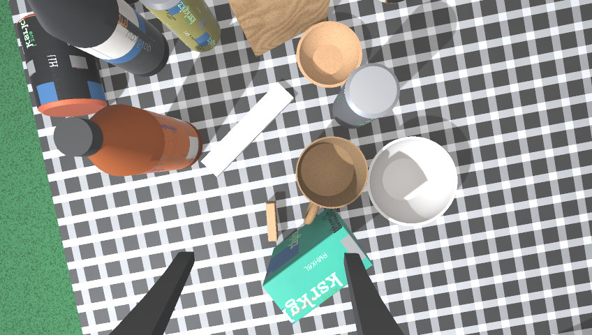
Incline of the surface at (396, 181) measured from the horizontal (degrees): 0
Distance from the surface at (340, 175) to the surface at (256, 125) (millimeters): 133
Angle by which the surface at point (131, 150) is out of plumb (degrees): 28
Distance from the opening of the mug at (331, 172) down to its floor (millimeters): 67
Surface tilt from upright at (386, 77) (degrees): 90
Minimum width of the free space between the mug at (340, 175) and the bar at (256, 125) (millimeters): 63
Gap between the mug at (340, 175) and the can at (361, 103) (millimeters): 20
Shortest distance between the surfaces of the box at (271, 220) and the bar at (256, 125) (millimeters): 73
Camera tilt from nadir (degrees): 3
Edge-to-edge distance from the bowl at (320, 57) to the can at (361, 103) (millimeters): 6
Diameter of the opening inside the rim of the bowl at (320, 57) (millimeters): 77
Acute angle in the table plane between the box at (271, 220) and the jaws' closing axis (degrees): 86
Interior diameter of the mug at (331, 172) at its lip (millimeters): 80
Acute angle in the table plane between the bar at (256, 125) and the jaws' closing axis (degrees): 46
